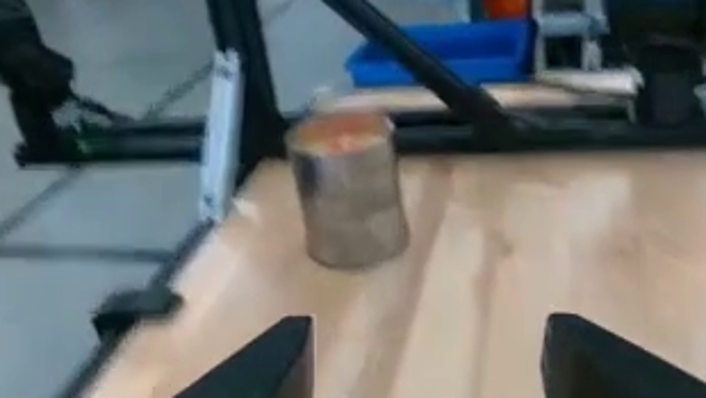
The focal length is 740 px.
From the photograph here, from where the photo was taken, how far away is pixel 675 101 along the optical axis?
603 mm

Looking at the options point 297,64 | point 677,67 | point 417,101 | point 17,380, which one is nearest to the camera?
point 677,67

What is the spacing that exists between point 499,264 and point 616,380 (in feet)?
1.408

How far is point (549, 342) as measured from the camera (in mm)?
103

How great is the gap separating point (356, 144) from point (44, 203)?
2585 millimetres

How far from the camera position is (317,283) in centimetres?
51.8

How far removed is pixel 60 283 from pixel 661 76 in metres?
2.055

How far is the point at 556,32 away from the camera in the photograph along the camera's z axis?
2.177m

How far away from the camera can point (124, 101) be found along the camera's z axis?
3313 mm

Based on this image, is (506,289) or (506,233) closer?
(506,289)

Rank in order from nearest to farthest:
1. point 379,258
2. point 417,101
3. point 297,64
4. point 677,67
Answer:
point 379,258 → point 677,67 → point 417,101 → point 297,64

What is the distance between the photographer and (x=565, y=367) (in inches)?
3.77

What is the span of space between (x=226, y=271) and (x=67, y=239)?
214.6 centimetres

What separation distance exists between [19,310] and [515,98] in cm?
187.4

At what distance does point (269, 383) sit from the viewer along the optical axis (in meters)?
0.080

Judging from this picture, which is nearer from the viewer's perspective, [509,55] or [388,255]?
[388,255]

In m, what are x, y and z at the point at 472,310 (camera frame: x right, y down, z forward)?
(0.075, 0.070, 0.463)

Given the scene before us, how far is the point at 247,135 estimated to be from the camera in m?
0.698

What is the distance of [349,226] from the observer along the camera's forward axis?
1.688 ft

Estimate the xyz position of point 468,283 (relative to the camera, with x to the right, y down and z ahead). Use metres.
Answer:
(0.077, 0.056, 0.490)

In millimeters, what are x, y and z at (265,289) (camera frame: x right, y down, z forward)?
(-61, 64, 518)

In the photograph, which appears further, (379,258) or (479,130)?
(479,130)

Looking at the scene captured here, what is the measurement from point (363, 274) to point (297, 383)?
430 millimetres
